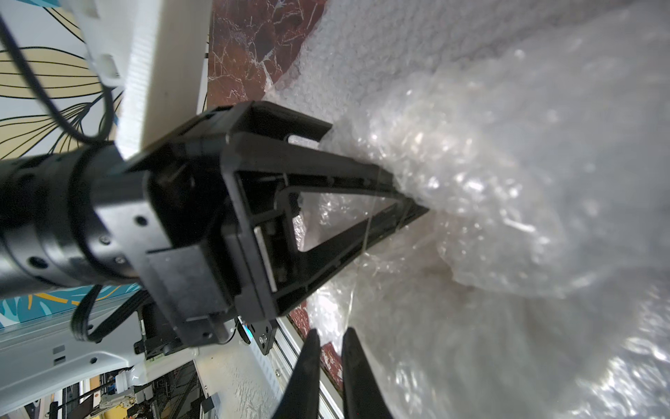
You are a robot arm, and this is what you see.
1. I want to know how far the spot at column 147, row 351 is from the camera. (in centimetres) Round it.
The camera is 29 cm from the spot at column 147, row 351.
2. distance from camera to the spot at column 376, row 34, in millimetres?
Maybe 180 mm.
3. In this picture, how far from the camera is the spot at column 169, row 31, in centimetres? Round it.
Approximately 9 cm.
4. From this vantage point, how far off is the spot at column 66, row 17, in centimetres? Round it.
I'd estimate 35 cm.
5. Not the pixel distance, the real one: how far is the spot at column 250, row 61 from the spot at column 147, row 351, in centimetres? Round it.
My estimate is 37 cm.
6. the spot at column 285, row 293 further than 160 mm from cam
Nope.
